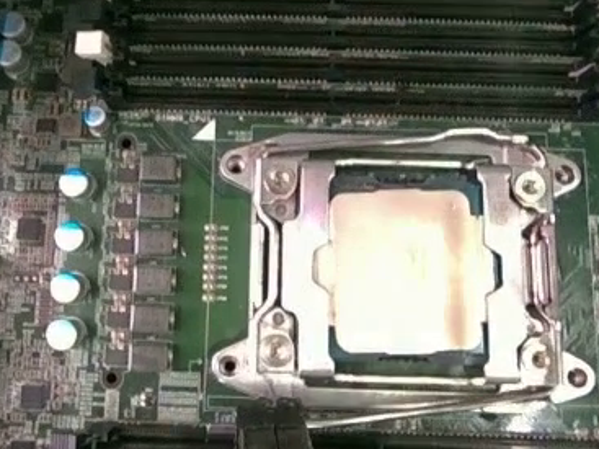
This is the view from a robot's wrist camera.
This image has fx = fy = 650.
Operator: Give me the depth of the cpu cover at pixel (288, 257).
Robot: 17.7cm
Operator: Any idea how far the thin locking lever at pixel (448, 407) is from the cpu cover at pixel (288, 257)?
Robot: 5.8cm
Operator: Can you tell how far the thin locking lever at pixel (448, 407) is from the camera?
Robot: 18.0cm
